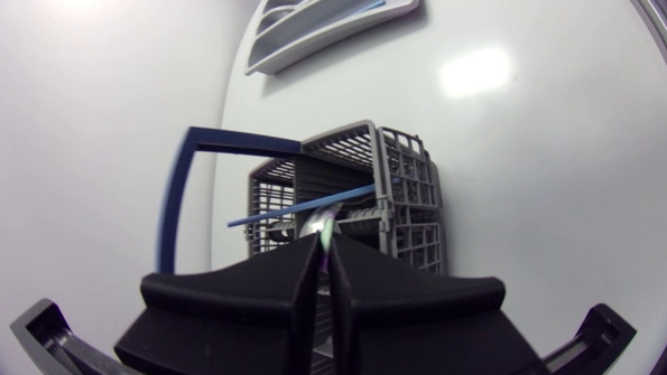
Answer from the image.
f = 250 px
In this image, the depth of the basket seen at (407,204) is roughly 155 mm.
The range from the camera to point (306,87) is 394 mm.
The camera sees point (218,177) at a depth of 602 mm.
